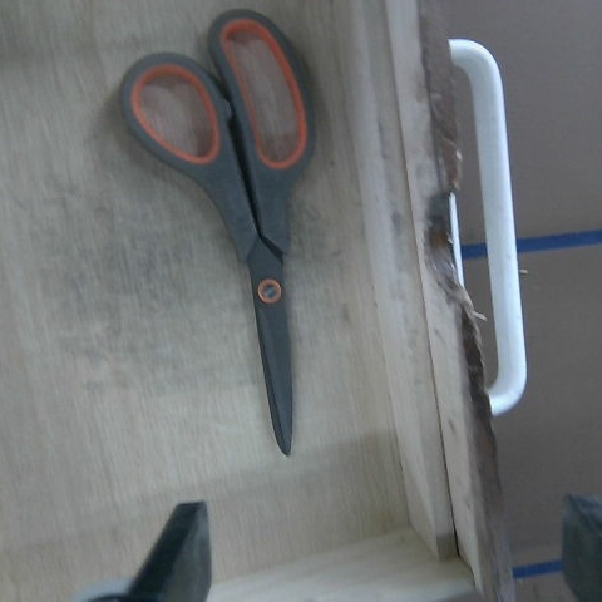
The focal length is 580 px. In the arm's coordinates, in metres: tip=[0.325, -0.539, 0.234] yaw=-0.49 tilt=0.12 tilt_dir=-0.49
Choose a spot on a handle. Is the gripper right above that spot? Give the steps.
Handle: pixel (474, 59)
Spot straight below the gripper: (334, 397)
Gap right in the picture ≈ 0.060 m
Gap up in the picture ≈ 0.149 m
Picture right, in the arm's axes = (cos(yaw), sin(yaw)) = (cos(-0.49), sin(-0.49)) = (0.882, -0.471)
Picture up, in the arm's axes = (-sin(yaw), cos(yaw)) = (0.471, 0.882)
Move = gap right × picture right + gap up × picture up = 0.060 × (0.882, -0.471) + 0.149 × (0.471, 0.882) = (0.123, 0.103) m
Target = tip + move = (0.325, -0.539) + (0.123, 0.103) = (0.448, -0.436) m
Distance to move = √(0.123² + 0.103²) = 0.160 m
Lined up (within 0.02 m)? 0.160 ≥ 0.02, so no
